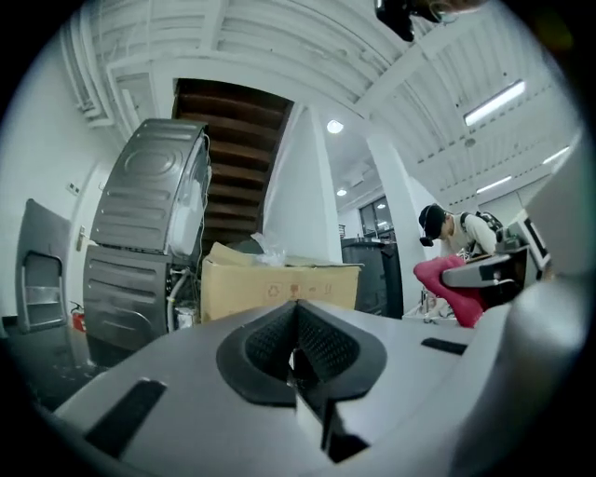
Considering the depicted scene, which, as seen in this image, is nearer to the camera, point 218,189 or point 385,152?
point 385,152

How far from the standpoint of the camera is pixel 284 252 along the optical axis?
57.0 centimetres

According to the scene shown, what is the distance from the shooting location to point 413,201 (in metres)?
1.057

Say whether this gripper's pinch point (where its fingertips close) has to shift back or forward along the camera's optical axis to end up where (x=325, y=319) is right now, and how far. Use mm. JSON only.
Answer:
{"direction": "back", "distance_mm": 36}

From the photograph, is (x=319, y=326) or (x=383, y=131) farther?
(x=383, y=131)

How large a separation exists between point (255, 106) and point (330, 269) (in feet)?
5.576

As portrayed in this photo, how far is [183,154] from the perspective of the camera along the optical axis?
58.8 cm

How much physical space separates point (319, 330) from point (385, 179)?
1.669 meters

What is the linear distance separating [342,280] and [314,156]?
946 millimetres

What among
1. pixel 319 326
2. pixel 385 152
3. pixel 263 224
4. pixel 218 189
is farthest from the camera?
pixel 263 224

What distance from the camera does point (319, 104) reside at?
1129 mm

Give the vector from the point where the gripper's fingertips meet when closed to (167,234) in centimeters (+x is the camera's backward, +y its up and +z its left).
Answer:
(-38.7, 4.7, 58.2)

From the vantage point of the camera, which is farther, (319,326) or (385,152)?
(385,152)

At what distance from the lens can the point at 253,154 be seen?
4.997 ft

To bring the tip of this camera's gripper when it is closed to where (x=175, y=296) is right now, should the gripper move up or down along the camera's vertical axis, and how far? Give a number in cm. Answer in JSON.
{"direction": "down", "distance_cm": 23.0}

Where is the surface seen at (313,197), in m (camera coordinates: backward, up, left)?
(-0.977, 0.249, -0.126)

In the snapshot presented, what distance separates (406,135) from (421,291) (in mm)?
2214

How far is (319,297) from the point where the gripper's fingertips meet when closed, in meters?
0.356

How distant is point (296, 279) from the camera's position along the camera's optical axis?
0.398 m

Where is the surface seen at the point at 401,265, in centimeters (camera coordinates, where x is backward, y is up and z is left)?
(-109.0, -30.5, -97.4)

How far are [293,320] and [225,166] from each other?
192.9cm

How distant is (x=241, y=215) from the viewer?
6.578 ft

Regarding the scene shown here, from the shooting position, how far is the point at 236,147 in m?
1.433

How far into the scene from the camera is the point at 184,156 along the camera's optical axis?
589 millimetres

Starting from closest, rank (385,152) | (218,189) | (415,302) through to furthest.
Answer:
(415,302)
(385,152)
(218,189)

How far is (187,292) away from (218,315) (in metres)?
0.488

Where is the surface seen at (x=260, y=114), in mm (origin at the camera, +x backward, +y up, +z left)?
(-1241, 1304, 387)
